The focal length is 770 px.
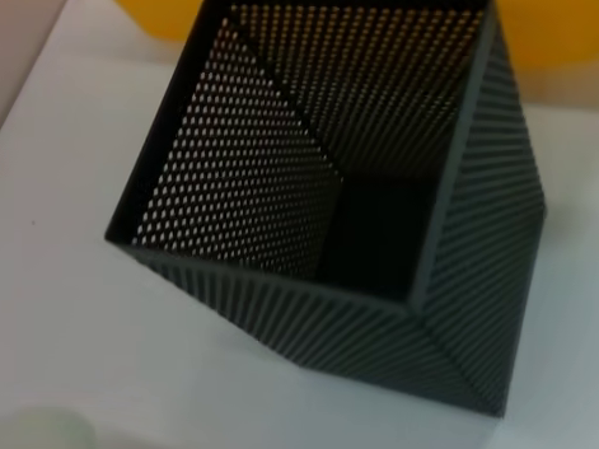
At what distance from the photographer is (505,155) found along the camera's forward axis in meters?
0.189

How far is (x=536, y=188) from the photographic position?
22.9 centimetres

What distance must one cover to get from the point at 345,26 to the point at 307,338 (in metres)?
0.081

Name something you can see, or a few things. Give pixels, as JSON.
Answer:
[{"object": "black mesh pen holder", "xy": [340, 200]}]

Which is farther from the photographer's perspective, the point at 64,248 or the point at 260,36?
the point at 64,248

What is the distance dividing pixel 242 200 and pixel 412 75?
5.8 cm

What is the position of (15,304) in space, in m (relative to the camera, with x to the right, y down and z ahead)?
(-0.113, 0.032, 0.318)

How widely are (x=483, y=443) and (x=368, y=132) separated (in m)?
0.099

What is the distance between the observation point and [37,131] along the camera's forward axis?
1.166 ft

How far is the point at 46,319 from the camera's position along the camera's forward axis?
1.013ft

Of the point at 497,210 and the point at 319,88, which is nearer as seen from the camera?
the point at 497,210

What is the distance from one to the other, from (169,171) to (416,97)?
7.1 cm

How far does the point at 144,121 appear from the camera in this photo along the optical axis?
334 millimetres

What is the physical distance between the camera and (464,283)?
0.170 m

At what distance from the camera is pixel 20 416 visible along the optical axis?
0.754 ft

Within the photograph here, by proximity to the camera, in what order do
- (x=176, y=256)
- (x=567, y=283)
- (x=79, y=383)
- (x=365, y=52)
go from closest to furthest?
(x=176, y=256) < (x=365, y=52) < (x=567, y=283) < (x=79, y=383)

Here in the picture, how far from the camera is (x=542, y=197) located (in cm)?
24.0

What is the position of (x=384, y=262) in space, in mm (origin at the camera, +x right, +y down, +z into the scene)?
(29, 13, 261)
